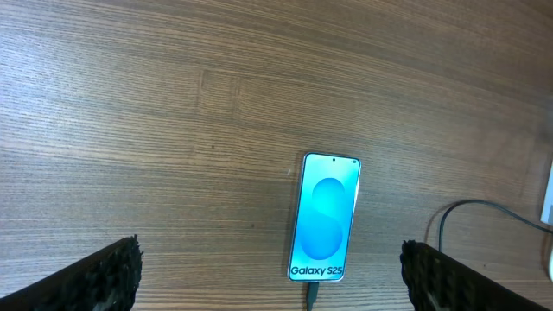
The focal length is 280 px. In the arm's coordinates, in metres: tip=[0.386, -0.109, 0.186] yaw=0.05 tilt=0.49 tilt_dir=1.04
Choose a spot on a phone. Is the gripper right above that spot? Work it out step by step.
Phone: pixel (331, 172)
Where the gripper would land: (221, 178)
Error right in the picture: about 0.120 m
Error up in the picture: about 0.005 m
Picture right, in the arm's axes = (cos(yaw), sin(yaw)) = (cos(0.05), sin(0.05)) = (0.999, 0.050)
Picture up, in the arm's axes = (-sin(yaw), cos(yaw)) = (-0.050, 0.999)
Move = error right * picture right + error up * picture up = 0.120 * (0.999, 0.050) + 0.005 * (-0.050, 0.999) = (0.120, 0.011) m
New position = tip + move = (0.386, -0.109) + (0.120, 0.011) = (0.506, -0.098) m
Length of the move = sqrt(0.120^2 + 0.011^2) = 0.121 m
Lined up (within 0.02 m)? 0.121 >= 0.02, so no
